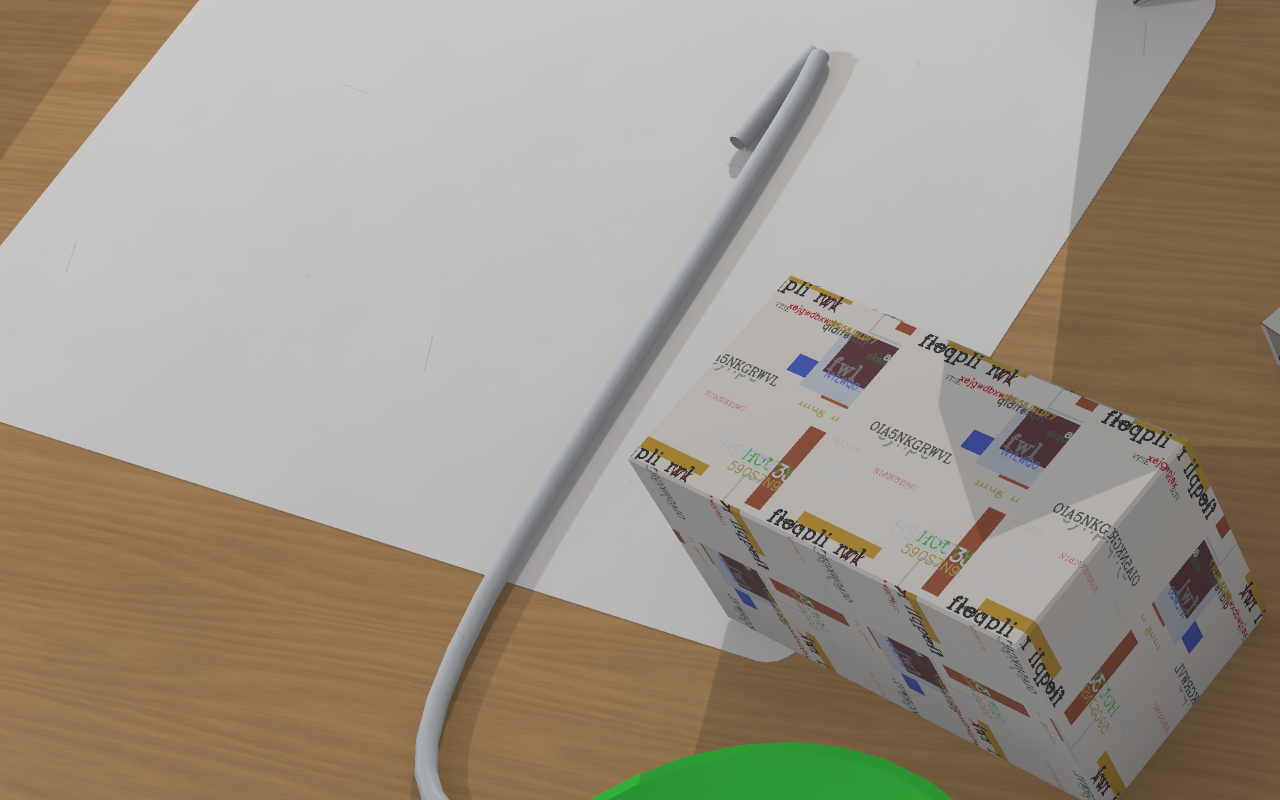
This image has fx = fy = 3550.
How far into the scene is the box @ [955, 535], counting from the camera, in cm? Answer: 82.4
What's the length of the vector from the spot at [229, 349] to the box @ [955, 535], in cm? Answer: 33.0
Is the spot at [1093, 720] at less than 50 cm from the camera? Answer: No.
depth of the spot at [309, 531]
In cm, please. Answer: 101.7
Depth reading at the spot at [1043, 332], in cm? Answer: 95.1
